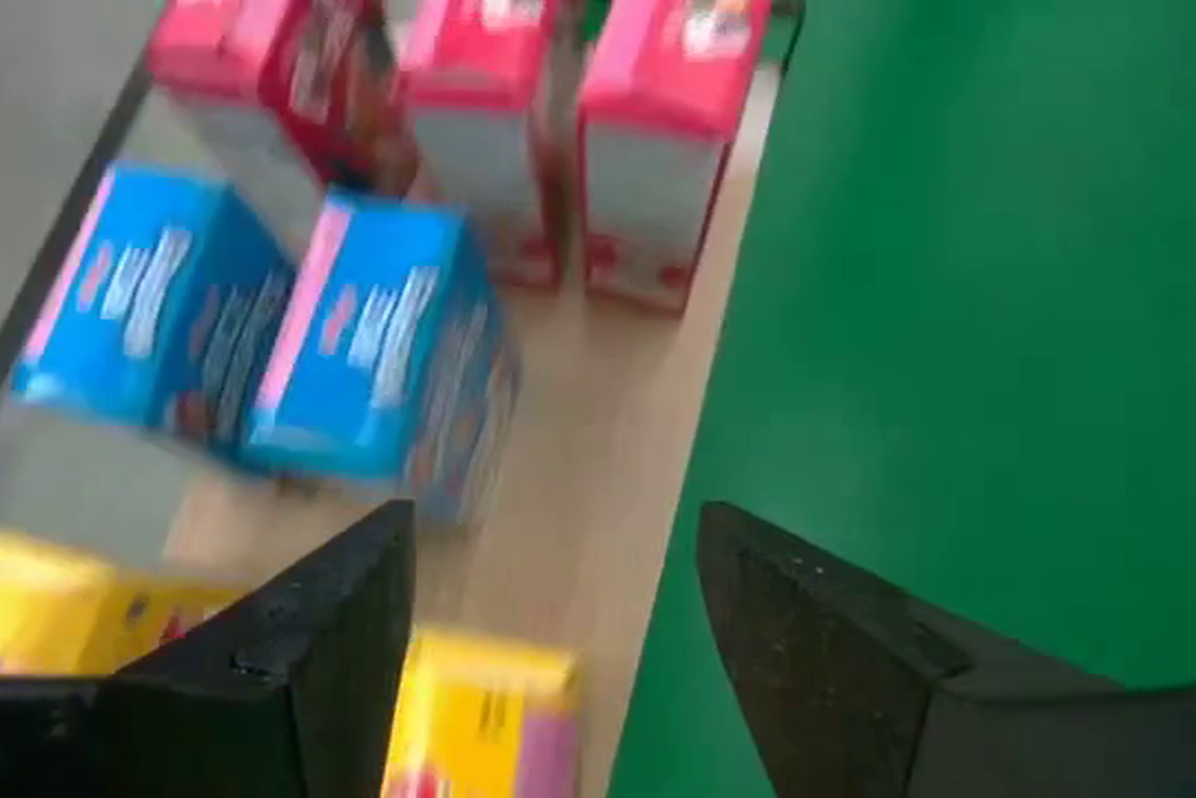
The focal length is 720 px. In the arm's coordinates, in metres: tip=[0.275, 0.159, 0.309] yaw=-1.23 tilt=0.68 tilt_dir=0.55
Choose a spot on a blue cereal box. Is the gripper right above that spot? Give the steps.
Blue cereal box: at (386, 397)
Spot straight below the gripper: (599, 594)
Gap right in the picture ≈ -0.044 m
Gap up in the picture ≈ 0.038 m
Picture right, in the arm's axes = (cos(yaw), sin(yaw)) = (cos(-1.23), sin(-1.23)) = (0.334, -0.942)
Picture up, in the arm's axes = (-sin(yaw), cos(yaw)) = (0.942, 0.334)
Move = gap right * picture right + gap up * picture up = -0.044 * (0.334, -0.942) + 0.038 * (0.942, 0.334) = (0.021, 0.054) m
Goal = tip + move = (0.275, 0.159) + (0.021, 0.054) = (0.296, 0.213) m
Length of the move = sqrt(0.021^2 + 0.054^2) = 0.058 m
Lined up (within 0.02 m)? 0.058 >= 0.02, so no
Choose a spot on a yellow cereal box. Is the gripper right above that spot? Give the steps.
Yellow cereal box: at (56, 612)
Spot straight below the gripper: (599, 594)
Gap right in the picture ≈ -0.119 m
Gap up in the picture ≈ -0.011 m
Picture right, in the arm's axes = (cos(yaw), sin(yaw)) = (cos(-1.23), sin(-1.23)) = (0.334, -0.942)
Picture up, in the arm's axes = (-sin(yaw), cos(yaw)) = (0.942, 0.334)
Move = gap right * picture right + gap up * picture up = -0.119 * (0.334, -0.942) + (-0.011) * (0.942, 0.334) = (-0.050, 0.108) m
Goal = tip + move = (0.275, 0.159) + (-0.050, 0.108) = (0.225, 0.267) m
Length of the move = sqrt((-0.050)^2 + 0.108^2) = 0.119 m
Lined up (within 0.02 m)? 0.119 >= 0.02, so no
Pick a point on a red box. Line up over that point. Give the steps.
Red box: at (273, 67)
Spot straight below the gripper: (599, 594)
Gap right in the picture ≈ -0.086 m
Gap up in the picture ≈ 0.146 m
Picture right, in the arm's axes = (cos(yaw), sin(yaw)) = (cos(-1.23), sin(-1.23)) = (0.334, -0.942)
Picture up, in the arm's axes = (-sin(yaw), cos(yaw)) = (0.942, 0.334)
Move = gap right * picture right + gap up * picture up = -0.086 * (0.334, -0.942) + 0.146 * (0.942, 0.334) = (0.109, 0.130) m
Goal = tip + move = (0.275, 0.159) + (0.109, 0.130) = (0.384, 0.289) m
Length of the move = sqrt(0.109^2 + 0.130^2) = 0.170 m
Already lined up (within 0.02 m)? 0.170 >= 0.02, so no
